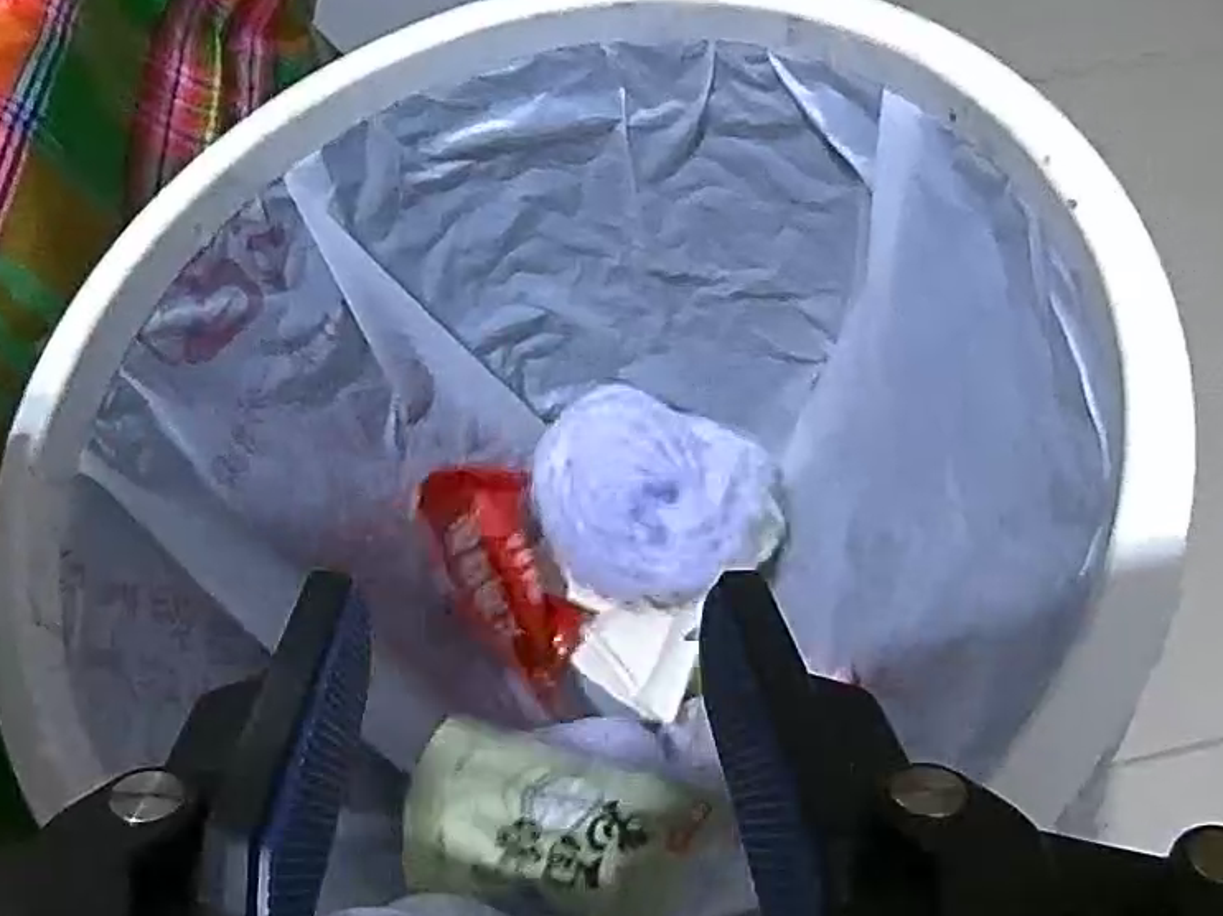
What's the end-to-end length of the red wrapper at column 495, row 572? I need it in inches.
3.2 in

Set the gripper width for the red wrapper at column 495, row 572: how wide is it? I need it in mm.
34 mm

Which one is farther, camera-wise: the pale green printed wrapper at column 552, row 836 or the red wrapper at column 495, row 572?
the red wrapper

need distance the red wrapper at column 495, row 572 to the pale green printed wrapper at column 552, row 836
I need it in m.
0.103 m

